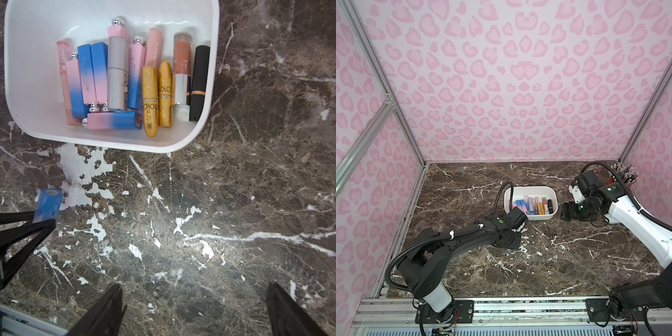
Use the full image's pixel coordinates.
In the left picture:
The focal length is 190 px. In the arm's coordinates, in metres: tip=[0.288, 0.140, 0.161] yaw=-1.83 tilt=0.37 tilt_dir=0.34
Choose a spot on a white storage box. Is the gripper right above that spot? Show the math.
White storage box: pixel (26, 96)
Spot straight below the gripper: (220, 190)
Gap right in the image ~ -0.245 m
Gap up in the image ~ 0.109 m
Image right, in the arm's axes = (cos(yaw), sin(yaw)) = (cos(-1.83), sin(-1.83)) = (-0.256, -0.967)
Image up, in the arm's axes = (-sin(yaw), cos(yaw)) = (0.967, -0.256)
Move = gap right * image right + gap up * image up = -0.245 * (-0.256, -0.967) + 0.109 * (0.967, -0.256) = (0.168, 0.209) m
New position = tip + move = (0.288, 0.140) + (0.168, 0.209) = (0.456, 0.349) m
Distance to move = sqrt(0.168**2 + 0.209**2) = 0.268 m
Lined up (within 0.02 m)? 0.268 >= 0.02, so no
